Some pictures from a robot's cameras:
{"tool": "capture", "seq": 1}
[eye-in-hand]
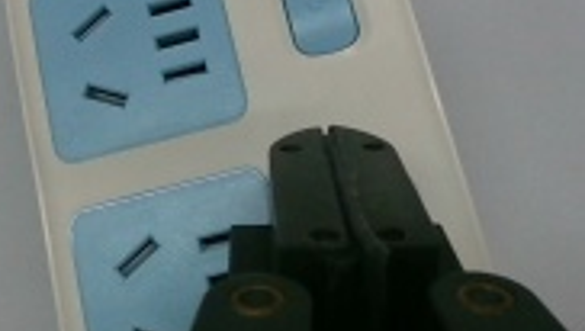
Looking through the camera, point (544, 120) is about 14.3 cm away.
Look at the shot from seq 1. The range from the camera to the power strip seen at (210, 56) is 11.9 cm.
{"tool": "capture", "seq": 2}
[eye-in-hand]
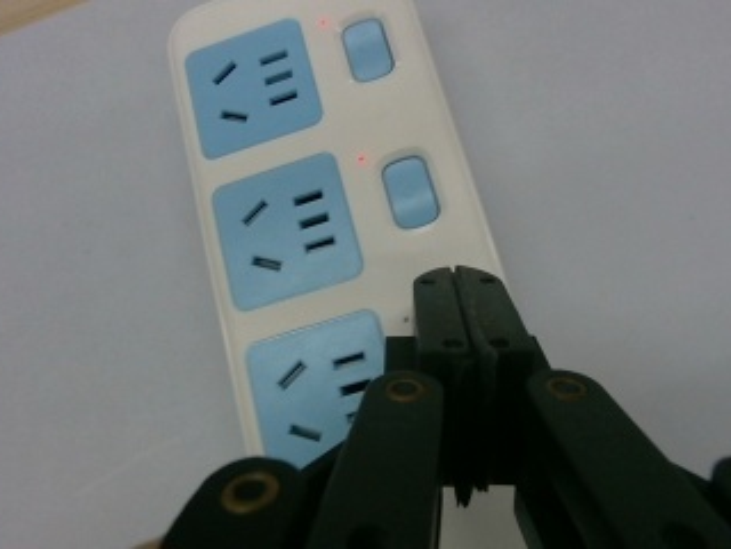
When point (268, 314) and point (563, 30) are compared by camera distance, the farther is point (563, 30).
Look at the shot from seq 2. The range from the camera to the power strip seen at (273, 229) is 12.8 cm.
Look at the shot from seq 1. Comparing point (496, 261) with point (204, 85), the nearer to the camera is point (204, 85).
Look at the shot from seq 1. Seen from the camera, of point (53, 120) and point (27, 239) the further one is point (27, 239).
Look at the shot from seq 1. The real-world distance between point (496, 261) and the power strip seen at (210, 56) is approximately 6.8 cm.
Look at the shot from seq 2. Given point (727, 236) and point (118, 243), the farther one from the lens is point (118, 243).
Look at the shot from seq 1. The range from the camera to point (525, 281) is 13.7 cm.
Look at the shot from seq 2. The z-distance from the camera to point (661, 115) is 13.9 cm.
